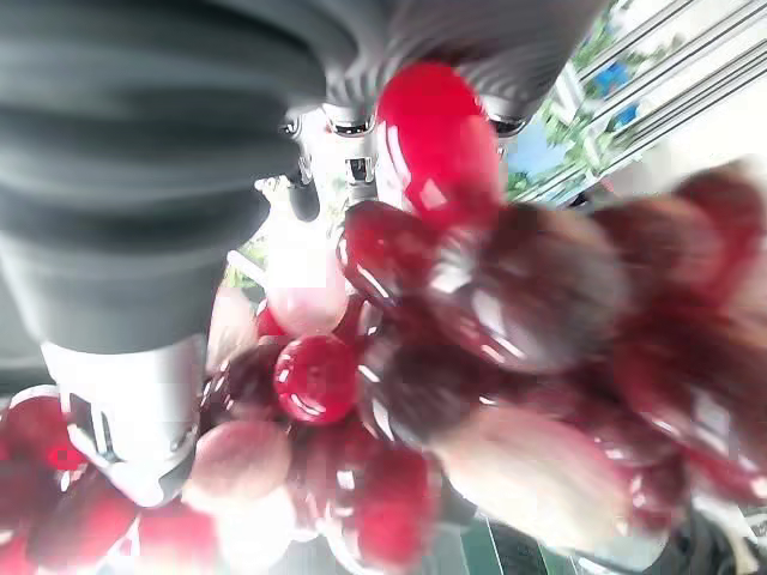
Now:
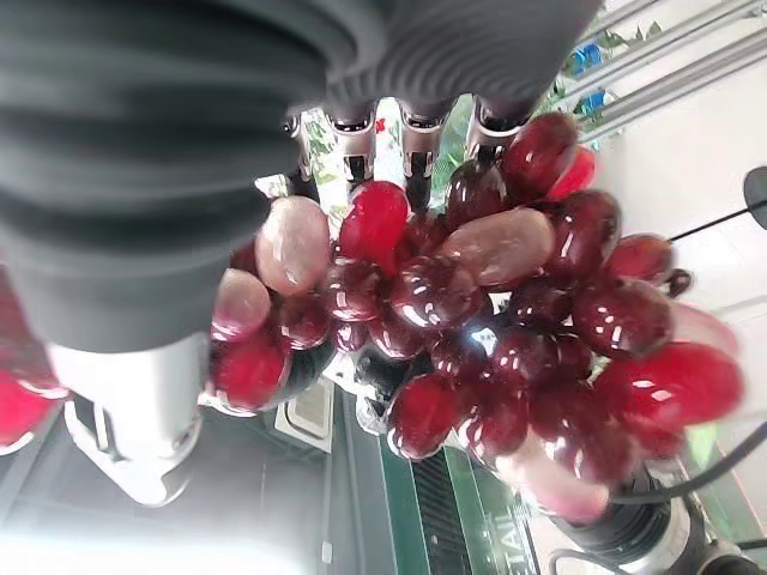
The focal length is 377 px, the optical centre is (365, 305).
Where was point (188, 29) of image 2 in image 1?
on the gripper
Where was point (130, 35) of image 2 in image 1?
on the gripper
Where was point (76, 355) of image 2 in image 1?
on the gripper
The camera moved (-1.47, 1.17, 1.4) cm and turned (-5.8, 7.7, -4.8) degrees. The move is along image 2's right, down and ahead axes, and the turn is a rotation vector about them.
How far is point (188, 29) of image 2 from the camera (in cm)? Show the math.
Same point in image 1: it moves with the camera, so can't triangulate
Depth by eye ≈ 4.3 cm
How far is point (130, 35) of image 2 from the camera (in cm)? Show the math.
Same point in image 1: it moves with the camera, so can't triangulate
Depth by eye ≈ 4.0 cm
